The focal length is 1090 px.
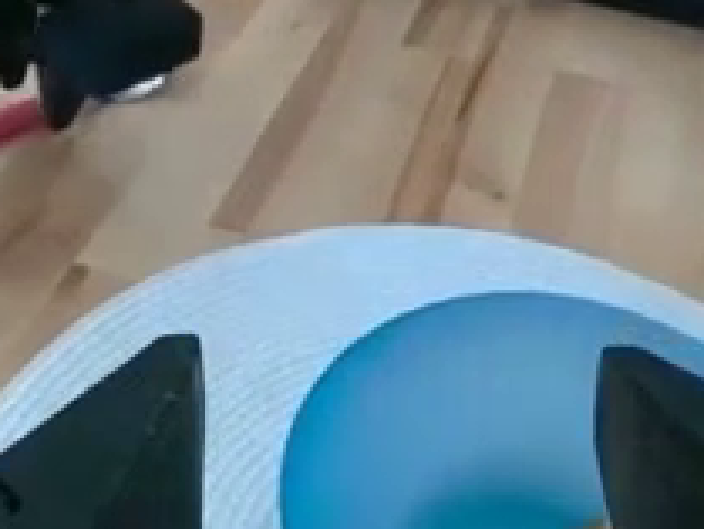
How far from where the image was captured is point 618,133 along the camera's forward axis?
0.578 metres

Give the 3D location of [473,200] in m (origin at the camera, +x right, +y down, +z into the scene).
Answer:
(0.058, -0.031, 0.527)

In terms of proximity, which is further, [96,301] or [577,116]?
[577,116]

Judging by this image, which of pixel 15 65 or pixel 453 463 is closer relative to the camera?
pixel 453 463

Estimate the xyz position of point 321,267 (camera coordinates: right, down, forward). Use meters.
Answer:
(-0.014, 0.001, 0.481)

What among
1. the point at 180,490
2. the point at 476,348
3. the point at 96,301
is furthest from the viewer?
the point at 96,301

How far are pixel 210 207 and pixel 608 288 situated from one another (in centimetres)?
18.3

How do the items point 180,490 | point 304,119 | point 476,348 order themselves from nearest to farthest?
point 180,490, point 476,348, point 304,119

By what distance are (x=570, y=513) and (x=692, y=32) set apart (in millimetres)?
372

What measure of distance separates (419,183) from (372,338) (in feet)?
0.607

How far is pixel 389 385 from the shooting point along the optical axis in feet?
1.209

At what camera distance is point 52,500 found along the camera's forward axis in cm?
7.1

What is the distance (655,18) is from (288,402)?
38.1 cm

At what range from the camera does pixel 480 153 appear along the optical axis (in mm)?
555

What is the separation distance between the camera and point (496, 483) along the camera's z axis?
0.400m

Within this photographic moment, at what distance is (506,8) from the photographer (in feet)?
2.175

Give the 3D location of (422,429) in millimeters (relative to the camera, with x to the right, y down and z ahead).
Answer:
(24, 57, 385)

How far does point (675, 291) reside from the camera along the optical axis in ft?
1.621

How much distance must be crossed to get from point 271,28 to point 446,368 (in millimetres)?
307

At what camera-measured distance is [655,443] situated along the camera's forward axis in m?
0.093

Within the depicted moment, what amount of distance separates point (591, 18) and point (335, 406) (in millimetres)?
397

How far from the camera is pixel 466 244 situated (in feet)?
1.642
